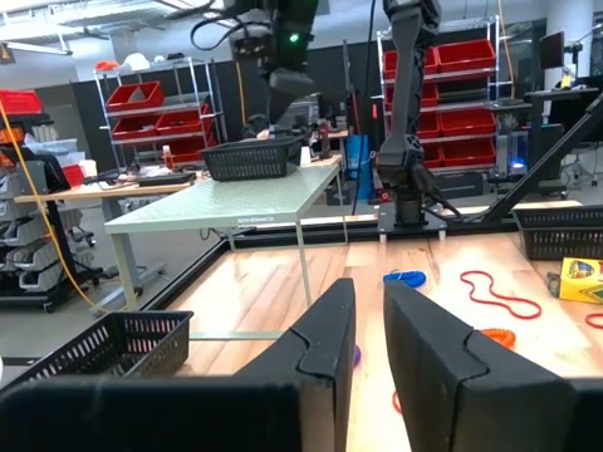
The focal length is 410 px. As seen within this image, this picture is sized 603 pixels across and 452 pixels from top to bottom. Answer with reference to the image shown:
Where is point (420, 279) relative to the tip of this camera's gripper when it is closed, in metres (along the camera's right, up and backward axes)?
(0.149, -0.055, -0.452)

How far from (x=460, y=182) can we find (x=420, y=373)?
396.1cm

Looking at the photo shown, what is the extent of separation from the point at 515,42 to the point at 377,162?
157.91 inches

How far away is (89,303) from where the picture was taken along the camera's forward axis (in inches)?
100.34

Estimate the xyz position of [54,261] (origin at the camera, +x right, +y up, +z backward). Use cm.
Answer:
(-158.8, -23.2, -274.4)

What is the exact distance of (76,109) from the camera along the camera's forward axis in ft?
13.839

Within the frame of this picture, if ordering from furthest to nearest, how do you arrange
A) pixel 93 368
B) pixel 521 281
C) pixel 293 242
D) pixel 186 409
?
pixel 293 242 → pixel 521 281 → pixel 93 368 → pixel 186 409

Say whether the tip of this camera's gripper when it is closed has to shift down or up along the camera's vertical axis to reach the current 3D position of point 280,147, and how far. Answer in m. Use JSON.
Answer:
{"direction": "up", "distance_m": 0.143}

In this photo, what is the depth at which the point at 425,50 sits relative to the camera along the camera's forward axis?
69.1 centimetres

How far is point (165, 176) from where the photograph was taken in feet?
7.711

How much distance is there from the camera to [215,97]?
471.6cm

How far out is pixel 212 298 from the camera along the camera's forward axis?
24.35 inches

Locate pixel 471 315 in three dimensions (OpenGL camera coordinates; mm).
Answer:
(199, -105, -459)

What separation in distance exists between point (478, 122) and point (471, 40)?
0.766 m

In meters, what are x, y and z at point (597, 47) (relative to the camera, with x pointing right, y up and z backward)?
(2.796, 1.695, -3.608)

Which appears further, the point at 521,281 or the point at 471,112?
the point at 471,112

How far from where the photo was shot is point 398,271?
0.610 meters

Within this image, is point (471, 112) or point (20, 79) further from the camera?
point (20, 79)

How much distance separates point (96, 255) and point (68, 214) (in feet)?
1.739

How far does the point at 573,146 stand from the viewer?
0.645 m

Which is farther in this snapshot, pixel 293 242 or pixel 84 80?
pixel 84 80

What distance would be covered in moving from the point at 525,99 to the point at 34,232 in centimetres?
391.7

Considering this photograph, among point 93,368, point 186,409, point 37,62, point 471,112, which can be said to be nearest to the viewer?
point 186,409

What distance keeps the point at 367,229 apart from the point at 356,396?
0.447 metres

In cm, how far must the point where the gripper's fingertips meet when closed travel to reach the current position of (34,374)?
40.8

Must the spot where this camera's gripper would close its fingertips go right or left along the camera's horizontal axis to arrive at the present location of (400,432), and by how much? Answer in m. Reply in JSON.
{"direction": "right", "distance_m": 0.060}

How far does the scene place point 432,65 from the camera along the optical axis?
3.623 m
